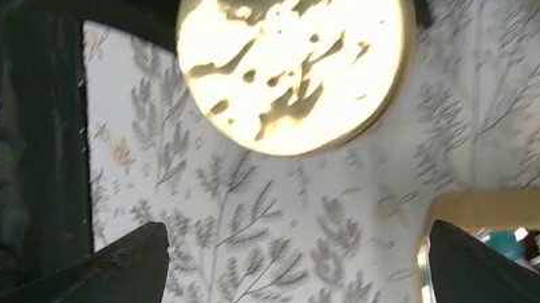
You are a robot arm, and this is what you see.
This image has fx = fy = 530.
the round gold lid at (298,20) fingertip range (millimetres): 73
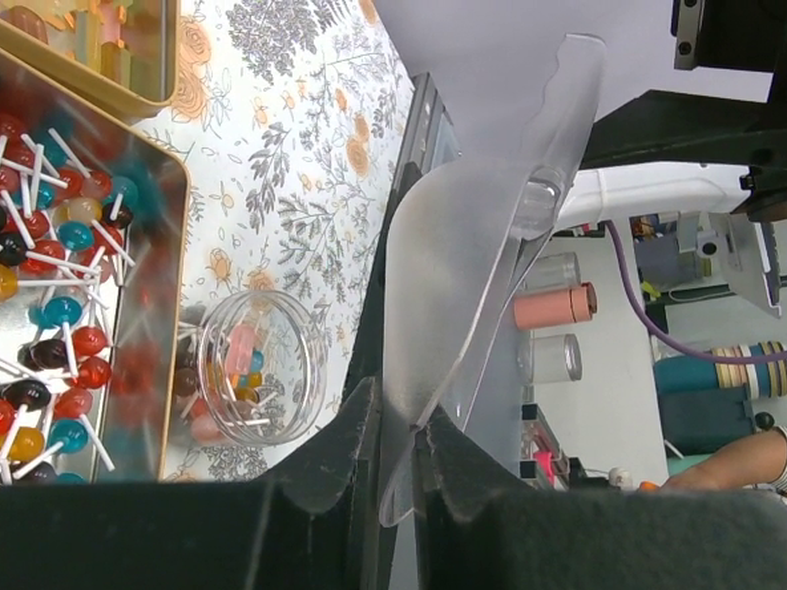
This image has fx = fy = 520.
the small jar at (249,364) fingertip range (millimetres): 178
